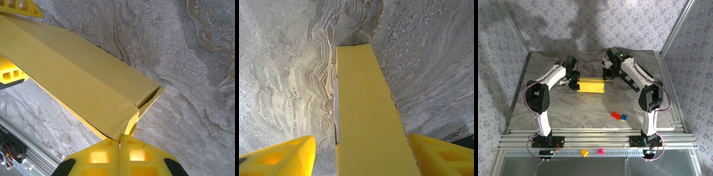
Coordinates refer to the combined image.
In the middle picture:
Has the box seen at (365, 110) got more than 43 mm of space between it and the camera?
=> yes
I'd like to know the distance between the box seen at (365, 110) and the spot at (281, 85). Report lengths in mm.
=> ~119 mm
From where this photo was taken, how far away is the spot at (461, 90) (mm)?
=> ~194 mm
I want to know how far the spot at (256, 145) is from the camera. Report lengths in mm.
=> ~245 mm
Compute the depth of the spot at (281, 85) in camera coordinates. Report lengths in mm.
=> ~155 mm
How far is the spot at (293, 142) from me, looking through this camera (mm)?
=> ~80 mm
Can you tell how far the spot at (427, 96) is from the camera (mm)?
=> ~196 mm
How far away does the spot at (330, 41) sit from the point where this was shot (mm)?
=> ~125 mm
